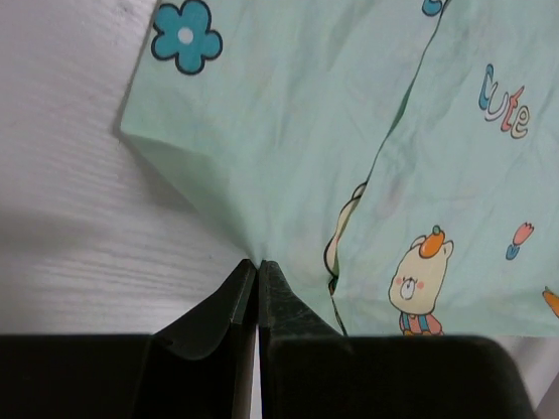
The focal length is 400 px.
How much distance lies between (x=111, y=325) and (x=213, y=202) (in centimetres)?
6.6

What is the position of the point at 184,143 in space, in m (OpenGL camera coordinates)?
(-0.035, 0.024, -0.147)

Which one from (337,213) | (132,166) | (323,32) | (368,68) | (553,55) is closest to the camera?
(132,166)

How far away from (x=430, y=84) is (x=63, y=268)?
0.652 feet

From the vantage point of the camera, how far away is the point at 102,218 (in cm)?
14.1

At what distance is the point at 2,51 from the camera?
0.358ft

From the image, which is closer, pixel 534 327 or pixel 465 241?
pixel 465 241

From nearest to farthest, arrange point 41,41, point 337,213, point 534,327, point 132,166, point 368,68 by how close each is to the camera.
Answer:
point 41,41 < point 132,166 < point 368,68 < point 337,213 < point 534,327

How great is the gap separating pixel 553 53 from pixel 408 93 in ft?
0.48

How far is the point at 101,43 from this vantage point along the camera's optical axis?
0.400 feet

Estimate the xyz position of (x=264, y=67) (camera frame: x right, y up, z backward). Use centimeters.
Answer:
(-0.6, 5.6, -15.7)

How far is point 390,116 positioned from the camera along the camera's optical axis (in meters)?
0.21

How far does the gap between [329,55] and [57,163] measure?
0.12m

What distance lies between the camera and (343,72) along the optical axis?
0.18 m

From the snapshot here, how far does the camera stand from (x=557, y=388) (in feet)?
2.41

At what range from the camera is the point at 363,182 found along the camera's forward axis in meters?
0.21

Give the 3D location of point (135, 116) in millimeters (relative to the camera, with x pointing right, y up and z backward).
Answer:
(-49, 32, -135)

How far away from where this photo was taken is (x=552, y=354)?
62.5 cm

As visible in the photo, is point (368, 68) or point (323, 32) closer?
point (323, 32)

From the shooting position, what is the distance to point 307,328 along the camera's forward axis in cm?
8.1

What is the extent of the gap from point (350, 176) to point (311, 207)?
0.03 meters

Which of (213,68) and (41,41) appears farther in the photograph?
(213,68)

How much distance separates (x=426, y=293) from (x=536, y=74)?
17.1cm
